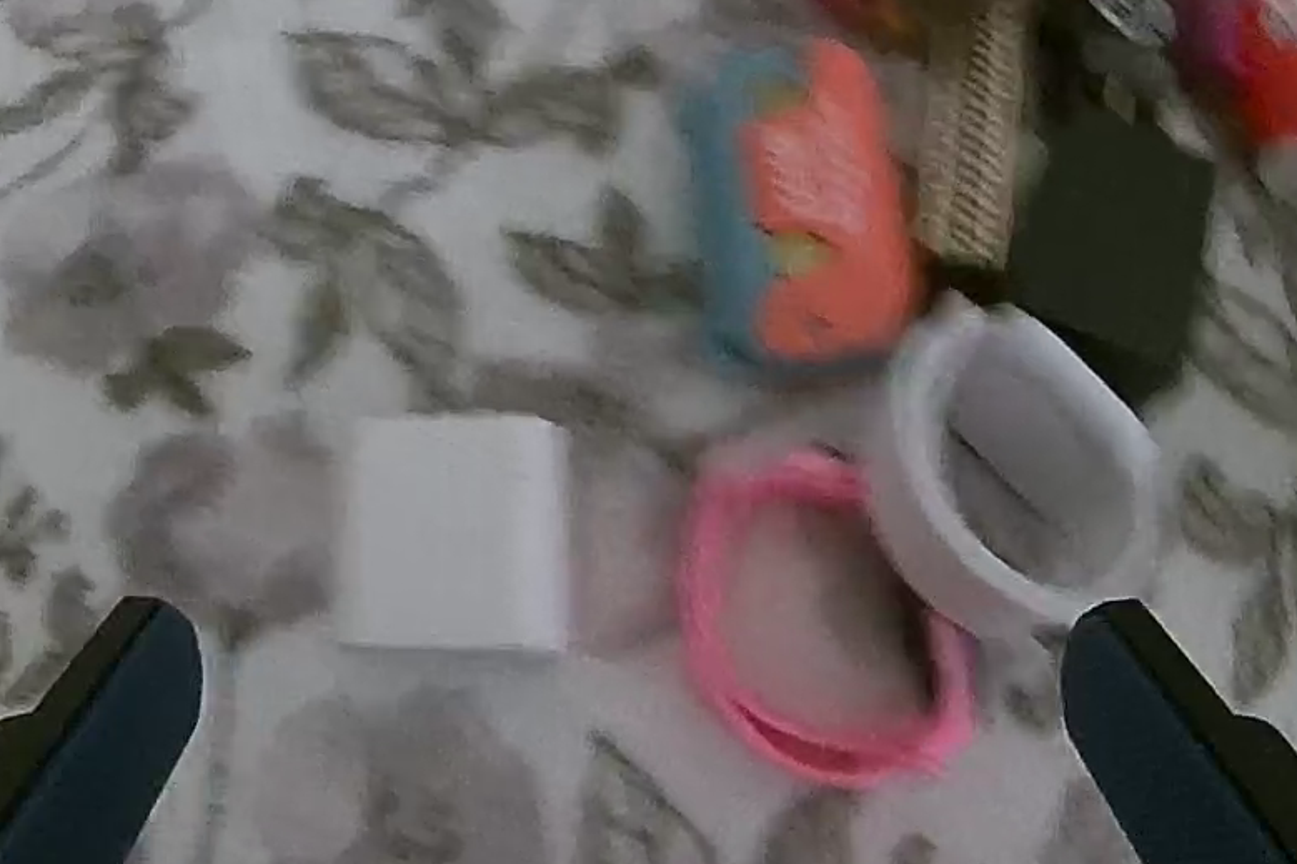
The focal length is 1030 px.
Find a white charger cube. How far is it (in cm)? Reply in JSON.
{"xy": [448, 556], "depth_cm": 17.2}
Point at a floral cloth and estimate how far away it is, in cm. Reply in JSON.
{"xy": [134, 60], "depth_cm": 25.8}
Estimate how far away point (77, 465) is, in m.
0.212
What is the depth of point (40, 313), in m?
0.229
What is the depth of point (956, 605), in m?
0.162
